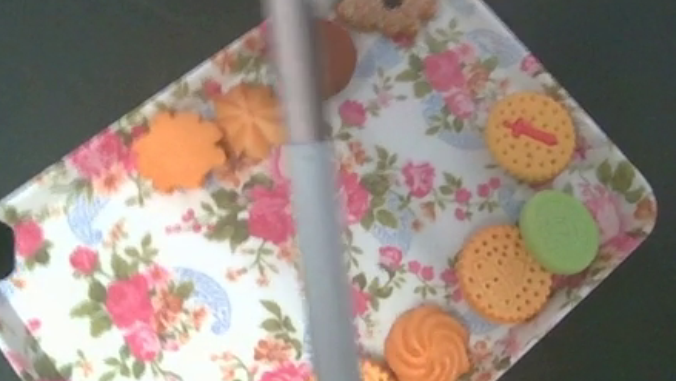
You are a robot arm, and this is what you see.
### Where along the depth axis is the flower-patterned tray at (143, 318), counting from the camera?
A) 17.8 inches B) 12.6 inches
B

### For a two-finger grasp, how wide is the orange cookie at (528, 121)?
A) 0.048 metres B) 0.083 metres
A

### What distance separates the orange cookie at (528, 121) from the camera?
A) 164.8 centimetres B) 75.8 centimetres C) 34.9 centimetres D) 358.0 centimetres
C

